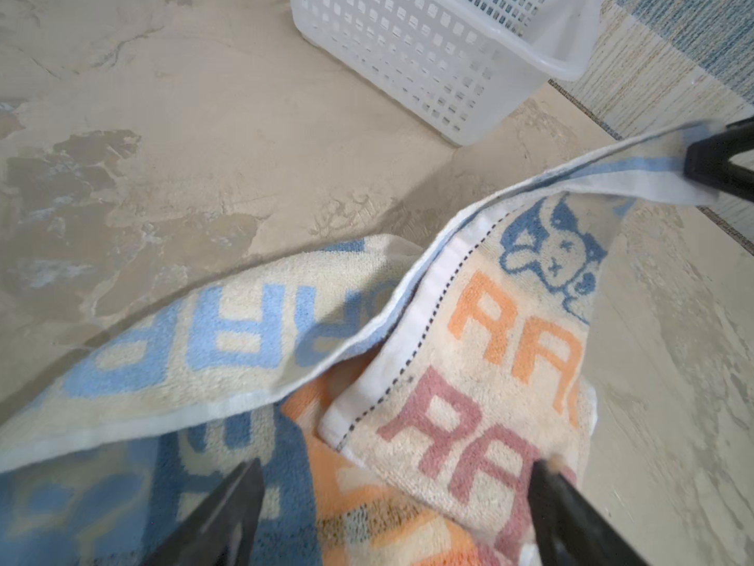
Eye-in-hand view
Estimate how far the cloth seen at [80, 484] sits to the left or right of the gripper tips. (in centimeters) 11.1 centimeters to the left or so.
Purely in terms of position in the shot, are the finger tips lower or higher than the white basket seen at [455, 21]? The finger tips are lower in the shot.
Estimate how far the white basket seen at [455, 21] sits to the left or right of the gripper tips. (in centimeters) 4.2 centimeters to the right or so.
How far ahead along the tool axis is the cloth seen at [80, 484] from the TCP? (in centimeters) Roughly 1.5 centimeters.
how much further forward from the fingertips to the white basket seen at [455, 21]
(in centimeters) 20.0 centimeters or so.
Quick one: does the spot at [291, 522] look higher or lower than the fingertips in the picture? In the picture, the spot at [291, 522] appears lower than the fingertips.
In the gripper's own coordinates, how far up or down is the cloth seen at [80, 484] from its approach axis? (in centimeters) The gripper should go 4.0 centimeters down.
